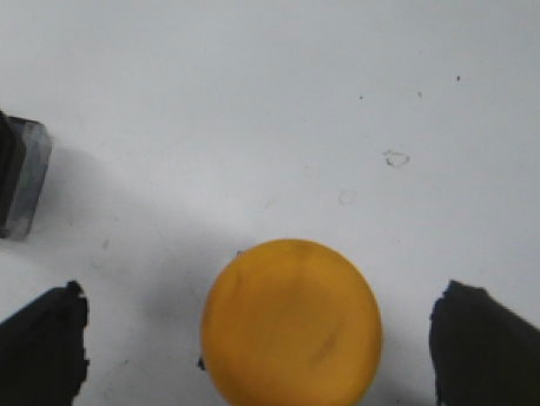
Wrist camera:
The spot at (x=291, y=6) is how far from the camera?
Close to 21.7 centimetres.
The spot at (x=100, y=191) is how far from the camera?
Close to 19.4 centimetres.
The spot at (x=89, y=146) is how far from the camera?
Close to 19.7 centimetres.
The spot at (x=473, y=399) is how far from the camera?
Close to 10.2 centimetres.
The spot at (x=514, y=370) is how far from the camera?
Close to 8.9 centimetres.
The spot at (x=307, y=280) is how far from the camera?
Close to 12.3 centimetres.
